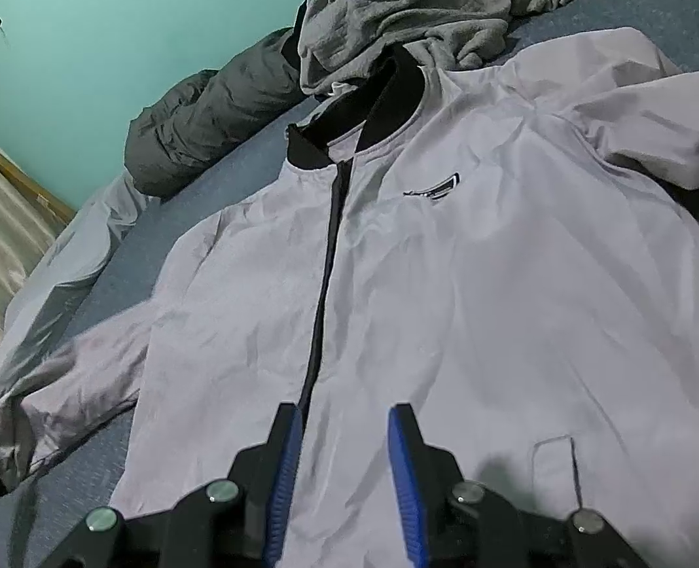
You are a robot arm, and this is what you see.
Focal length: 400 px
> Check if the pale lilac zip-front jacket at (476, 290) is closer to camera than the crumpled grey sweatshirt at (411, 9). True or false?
True.
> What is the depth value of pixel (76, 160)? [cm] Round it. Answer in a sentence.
The z-distance from the camera to pixel (76, 160) is 146 cm.
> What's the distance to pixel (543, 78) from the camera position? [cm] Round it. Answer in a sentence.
The range from the camera to pixel (543, 78) is 28 cm.
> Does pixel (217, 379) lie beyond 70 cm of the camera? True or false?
False.
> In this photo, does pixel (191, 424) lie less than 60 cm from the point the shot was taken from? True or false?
True.
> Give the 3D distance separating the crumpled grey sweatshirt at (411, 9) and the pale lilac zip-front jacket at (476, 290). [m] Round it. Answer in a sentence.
The distance of the crumpled grey sweatshirt at (411, 9) from the pale lilac zip-front jacket at (476, 290) is about 0.47 m.
